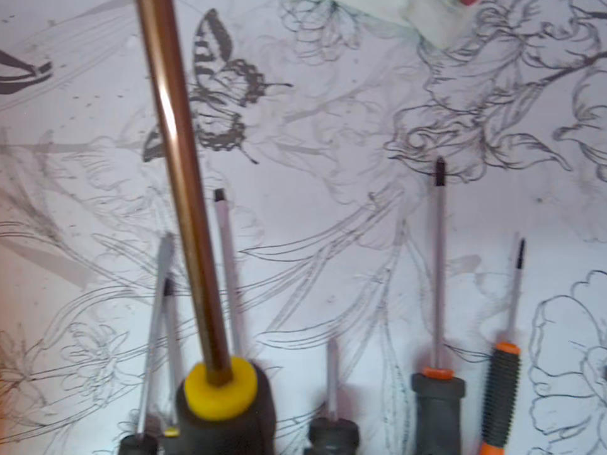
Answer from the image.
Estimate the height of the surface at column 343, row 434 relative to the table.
It's 2.2 cm up.

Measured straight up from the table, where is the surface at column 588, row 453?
Its height is 0.0 cm.

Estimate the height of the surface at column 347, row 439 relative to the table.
It's 2.1 cm up.

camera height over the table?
The camera is at 23.5 cm.

